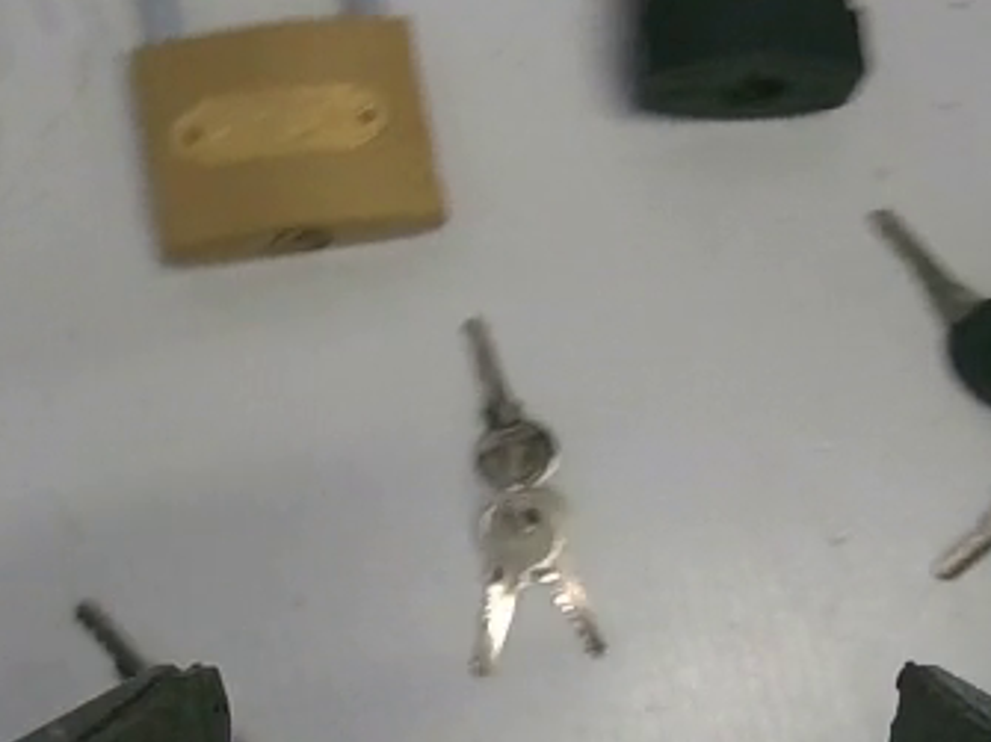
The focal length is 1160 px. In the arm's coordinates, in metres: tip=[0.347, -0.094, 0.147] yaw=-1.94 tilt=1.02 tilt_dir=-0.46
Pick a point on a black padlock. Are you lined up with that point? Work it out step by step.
Black padlock: at (743, 1)
Spot straight below the gripper: (476, 697)
Error right in the image ≈ 0.059 m
Error up in the image ≈ 0.164 m
Image right, in the arm's axes = (cos(yaw), sin(yaw)) = (cos(-1.94), sin(-1.94)) = (-0.361, -0.933)
Image up, in the arm's axes = (-sin(yaw), cos(yaw)) = (0.933, -0.361)
Move = error right * image right + error up * image up = 0.059 * (-0.361, -0.933) + 0.164 * (0.933, -0.361) = (0.132, -0.114) m
New position = tip + move = (0.347, -0.094) + (0.132, -0.114) = (0.479, -0.208) m
Distance to move = sqrt(0.132^2 + (-0.114)^2) = 0.174 m
Lined up (within 0.02 m)? 0.174 >= 0.02, so no
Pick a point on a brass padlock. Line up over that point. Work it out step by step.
Brass padlock: at (279, 122)
Spot straight below the gripper: (476, 697)
Error right in the image ≈ -0.050 m
Error up in the image ≈ 0.131 m
Image right, in the arm's axes = (cos(yaw), sin(yaw)) = (cos(-1.94), sin(-1.94)) = (-0.361, -0.933)
Image up, in the arm's axes = (-sin(yaw), cos(yaw)) = (0.933, -0.361)
Move = error right * image right + error up * image up = -0.050 * (-0.361, -0.933) + 0.131 * (0.933, -0.361) = (0.140, -0.001) m
New position = tip + move = (0.347, -0.094) + (0.140, -0.001) = (0.487, -0.095) m
Distance to move = sqrt(0.140^2 + (-0.001)^2) = 0.140 m
Lined up already (within 0.02 m)? 0.140 >= 0.02, so no
